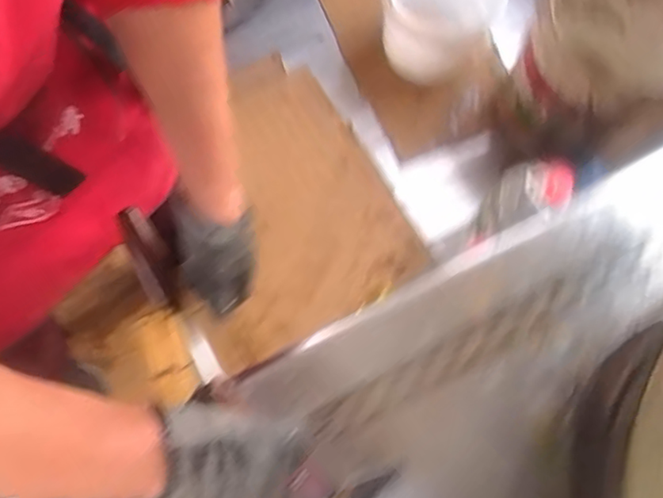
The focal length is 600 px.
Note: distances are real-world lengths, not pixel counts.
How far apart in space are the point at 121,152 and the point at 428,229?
82.9cm

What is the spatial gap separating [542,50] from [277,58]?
24.92 inches

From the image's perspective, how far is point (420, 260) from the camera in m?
1.270

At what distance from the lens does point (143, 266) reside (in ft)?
1.816

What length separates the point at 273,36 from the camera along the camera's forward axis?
147.2cm

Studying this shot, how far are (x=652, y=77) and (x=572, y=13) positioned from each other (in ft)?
0.727

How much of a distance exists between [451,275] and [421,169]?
85.4cm

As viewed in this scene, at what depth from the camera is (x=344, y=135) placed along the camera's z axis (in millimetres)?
1370

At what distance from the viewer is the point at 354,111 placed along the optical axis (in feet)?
4.607

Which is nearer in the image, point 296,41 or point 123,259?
point 123,259

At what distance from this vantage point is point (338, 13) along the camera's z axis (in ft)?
4.867

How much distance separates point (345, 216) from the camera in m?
1.319

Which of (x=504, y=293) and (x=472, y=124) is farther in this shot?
(x=472, y=124)

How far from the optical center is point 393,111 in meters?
1.393

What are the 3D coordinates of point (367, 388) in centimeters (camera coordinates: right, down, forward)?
(3.2, 12.7, 57.4)

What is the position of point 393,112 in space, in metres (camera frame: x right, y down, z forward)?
(0.144, -0.325, 1.393)

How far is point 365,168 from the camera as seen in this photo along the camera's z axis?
4.427 ft

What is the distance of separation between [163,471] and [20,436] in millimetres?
79

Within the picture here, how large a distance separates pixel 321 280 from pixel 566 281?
71.4 centimetres

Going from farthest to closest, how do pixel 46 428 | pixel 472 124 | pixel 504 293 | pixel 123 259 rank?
pixel 472 124, pixel 123 259, pixel 504 293, pixel 46 428

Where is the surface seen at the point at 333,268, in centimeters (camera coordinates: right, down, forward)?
(0.1, 3.7, 128.1)

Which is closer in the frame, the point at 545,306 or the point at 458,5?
the point at 545,306

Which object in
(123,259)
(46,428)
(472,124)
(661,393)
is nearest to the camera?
(46,428)
